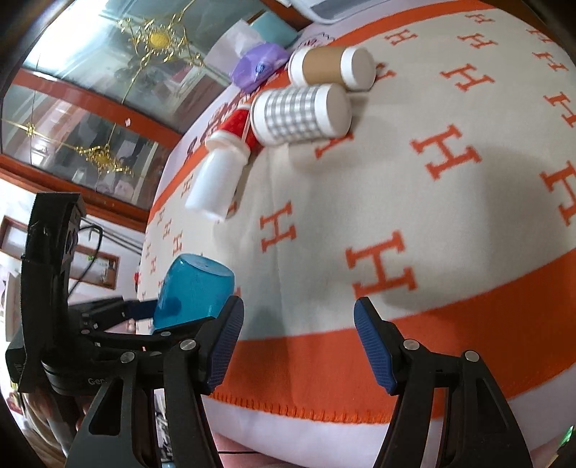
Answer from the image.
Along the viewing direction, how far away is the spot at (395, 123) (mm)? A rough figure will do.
170 millimetres

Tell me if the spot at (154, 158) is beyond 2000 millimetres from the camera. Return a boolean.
false

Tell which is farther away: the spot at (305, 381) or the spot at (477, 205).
the spot at (305, 381)

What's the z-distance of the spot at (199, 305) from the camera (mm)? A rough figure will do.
145 millimetres

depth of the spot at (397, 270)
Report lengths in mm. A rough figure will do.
143 millimetres

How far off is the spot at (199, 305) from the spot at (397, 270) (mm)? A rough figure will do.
142 millimetres

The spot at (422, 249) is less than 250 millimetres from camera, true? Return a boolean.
true

